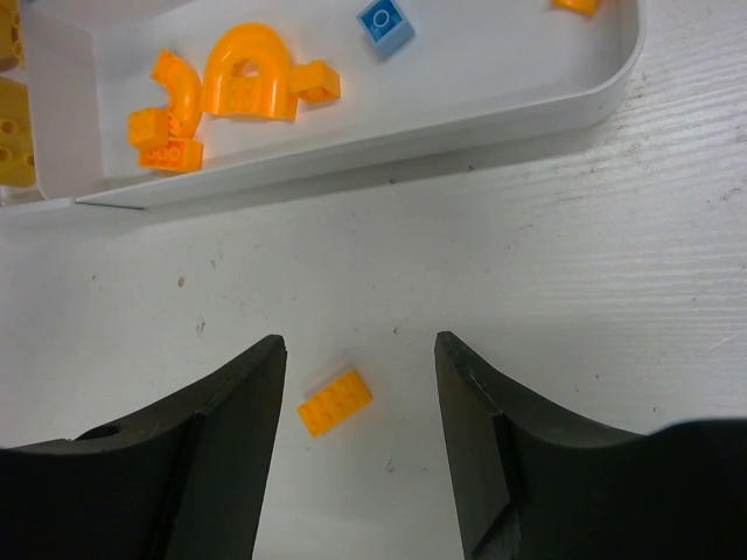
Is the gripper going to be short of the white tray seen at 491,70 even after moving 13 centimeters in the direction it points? No.
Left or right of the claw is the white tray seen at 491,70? Right.
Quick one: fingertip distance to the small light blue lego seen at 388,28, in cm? 12.3 centimeters.
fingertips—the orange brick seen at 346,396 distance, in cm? 6.0 centimeters.
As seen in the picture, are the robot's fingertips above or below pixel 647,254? Below.
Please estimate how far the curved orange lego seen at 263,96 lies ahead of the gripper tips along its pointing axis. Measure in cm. 11.4 centimeters.
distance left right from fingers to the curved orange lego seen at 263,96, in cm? Left 4.4 centimeters.
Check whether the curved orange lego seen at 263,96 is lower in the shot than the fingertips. No.
